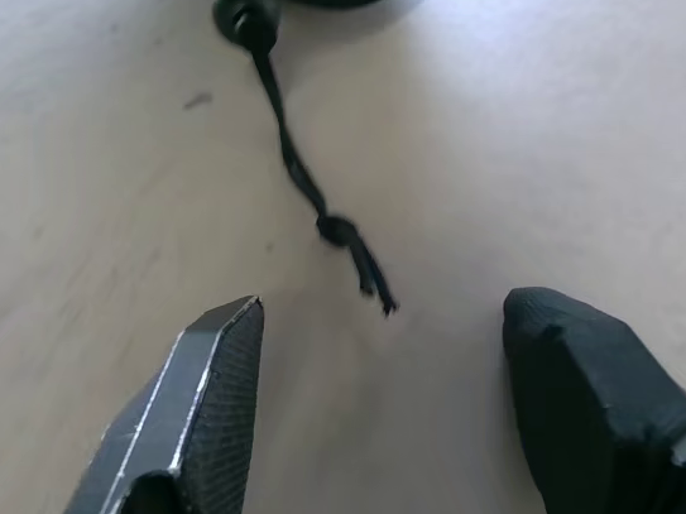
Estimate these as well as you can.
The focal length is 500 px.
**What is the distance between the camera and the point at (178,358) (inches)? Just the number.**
2.8

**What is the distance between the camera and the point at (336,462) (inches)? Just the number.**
3.5

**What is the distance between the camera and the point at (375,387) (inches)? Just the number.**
3.8

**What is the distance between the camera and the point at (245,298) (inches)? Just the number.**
4.0

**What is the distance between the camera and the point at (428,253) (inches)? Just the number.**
4.3

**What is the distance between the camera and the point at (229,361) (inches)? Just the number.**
3.1

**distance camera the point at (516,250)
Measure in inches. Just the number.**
4.3

